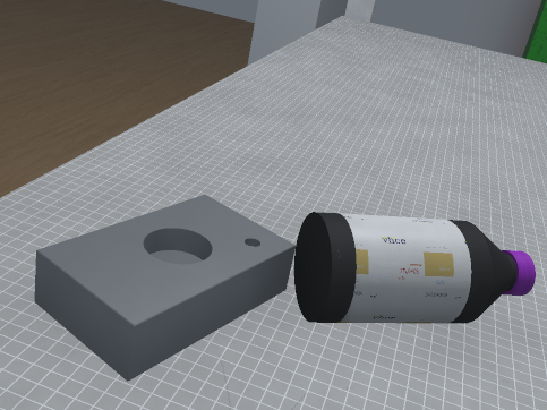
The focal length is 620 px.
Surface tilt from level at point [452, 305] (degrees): 84 degrees
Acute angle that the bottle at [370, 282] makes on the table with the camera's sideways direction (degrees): 13 degrees
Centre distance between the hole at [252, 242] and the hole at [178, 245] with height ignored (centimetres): 5 centimetres
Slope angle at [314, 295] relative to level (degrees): 90 degrees
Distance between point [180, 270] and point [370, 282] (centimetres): 11 centimetres
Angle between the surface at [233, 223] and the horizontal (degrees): 0 degrees
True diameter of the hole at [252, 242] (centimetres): 1 centimetre
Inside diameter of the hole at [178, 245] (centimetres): 4 centimetres
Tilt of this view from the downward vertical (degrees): 64 degrees
